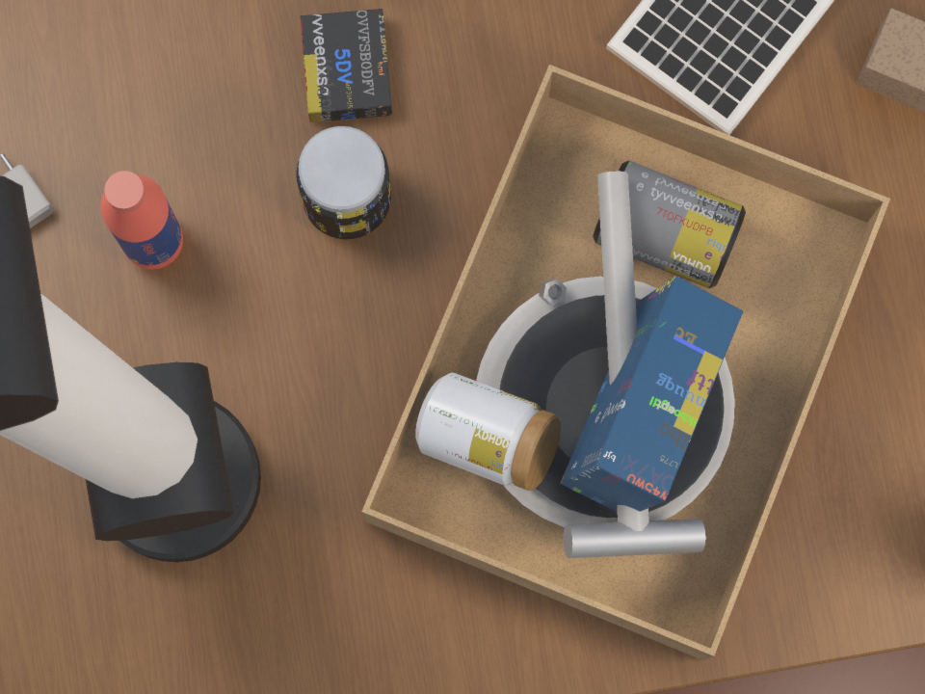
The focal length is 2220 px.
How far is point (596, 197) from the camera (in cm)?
188.7
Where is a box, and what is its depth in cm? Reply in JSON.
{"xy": [346, 66], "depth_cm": 188.1}
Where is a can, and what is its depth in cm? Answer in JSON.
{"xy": [679, 226], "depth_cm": 180.7}
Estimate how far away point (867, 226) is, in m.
1.866
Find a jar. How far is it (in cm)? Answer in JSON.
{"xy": [488, 432], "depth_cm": 175.2}
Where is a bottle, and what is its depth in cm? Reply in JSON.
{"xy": [141, 220], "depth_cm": 174.7}
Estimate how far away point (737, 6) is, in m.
1.904
